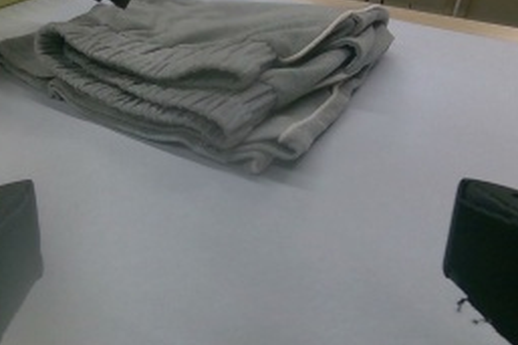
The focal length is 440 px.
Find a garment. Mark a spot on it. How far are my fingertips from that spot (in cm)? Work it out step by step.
Where the fingertips would meet: at (237, 192), depth ≈ 11.2 cm
Garment: at (210, 77), depth ≈ 22.7 cm
Ahead = object depth - fingertip depth = 22.7 - 11.2 = 11.5 cm
Right of the fingertips ≈ -0.5 cm
Down from the fingertips ≈ -5.3 cm
Straight-line distance = √(ahead² + right² + down²) = √(11.5² + (-0.5)² + (-5.3)²) = 12.7 cm
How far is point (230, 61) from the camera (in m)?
0.227
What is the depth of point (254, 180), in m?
0.214
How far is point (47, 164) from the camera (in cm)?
22.6
